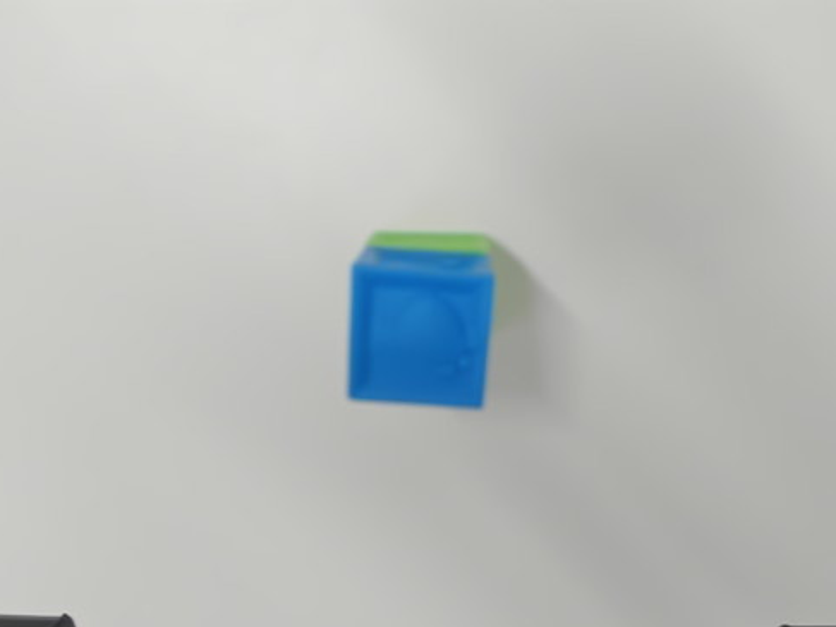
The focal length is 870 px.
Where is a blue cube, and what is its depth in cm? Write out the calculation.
Location: (423, 301)
Opposite edges: (353, 321), (490, 330)
Apparent size = √((490 - 353)² + (330 - 321)²) = 137 px
Real size ≈ 5.3 cm
Distance from the camera = focal length · real size / apparent size = 870 · 5.3 / 137 = 33.7 cm
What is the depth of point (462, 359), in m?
0.34
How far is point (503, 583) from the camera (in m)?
0.48
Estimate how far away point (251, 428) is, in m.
0.46
